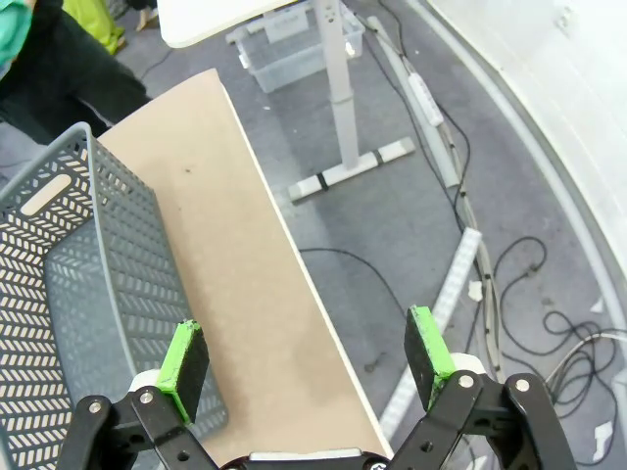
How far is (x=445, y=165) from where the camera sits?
1265 mm

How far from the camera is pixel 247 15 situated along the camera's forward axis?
0.46 meters

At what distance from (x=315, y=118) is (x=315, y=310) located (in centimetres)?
124.7

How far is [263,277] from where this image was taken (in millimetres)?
327

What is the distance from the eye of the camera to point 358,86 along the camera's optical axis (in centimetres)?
142.5

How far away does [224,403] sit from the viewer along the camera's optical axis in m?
0.30

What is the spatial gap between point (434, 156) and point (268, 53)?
3.077 feet

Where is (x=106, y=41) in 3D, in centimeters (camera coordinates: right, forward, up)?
(-130.5, 172.5, 128.5)

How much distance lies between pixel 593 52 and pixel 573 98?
21.7 cm

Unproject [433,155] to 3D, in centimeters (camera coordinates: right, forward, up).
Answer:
(45.8, 128.5, 34.3)

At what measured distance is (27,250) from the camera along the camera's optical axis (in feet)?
1.16

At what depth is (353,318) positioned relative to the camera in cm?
118.1

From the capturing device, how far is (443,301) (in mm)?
1121

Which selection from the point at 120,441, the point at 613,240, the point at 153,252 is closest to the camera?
the point at 120,441

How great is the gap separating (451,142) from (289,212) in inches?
26.97

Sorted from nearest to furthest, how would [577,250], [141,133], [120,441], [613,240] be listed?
[120,441] < [141,133] < [613,240] < [577,250]

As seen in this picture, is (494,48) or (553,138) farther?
(494,48)

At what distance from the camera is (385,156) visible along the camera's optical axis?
128.4 centimetres

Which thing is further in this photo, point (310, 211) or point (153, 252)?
point (310, 211)

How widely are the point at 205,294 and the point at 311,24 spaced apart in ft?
5.47

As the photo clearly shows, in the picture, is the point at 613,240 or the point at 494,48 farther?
the point at 494,48

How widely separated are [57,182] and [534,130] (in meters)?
1.52

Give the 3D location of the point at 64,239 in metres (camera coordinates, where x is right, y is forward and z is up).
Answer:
(-0.321, 0.383, 0.007)
